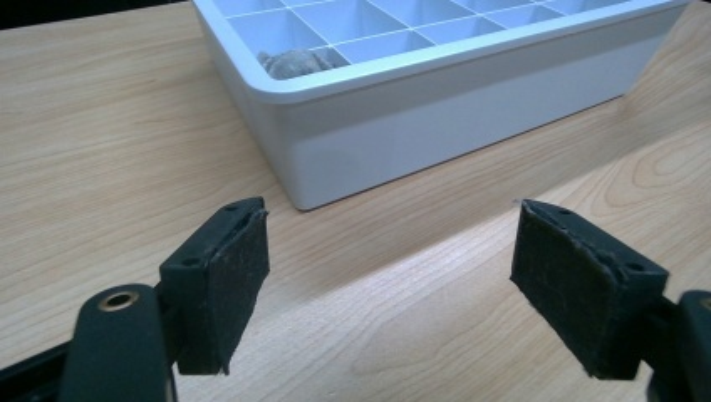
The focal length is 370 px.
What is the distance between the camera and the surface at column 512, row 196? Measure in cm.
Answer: I'd estimate 29 cm.
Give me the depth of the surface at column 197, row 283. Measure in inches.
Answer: The depth is 3 in.
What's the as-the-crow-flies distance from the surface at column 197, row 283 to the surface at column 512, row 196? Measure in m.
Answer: Straight line: 0.27 m.
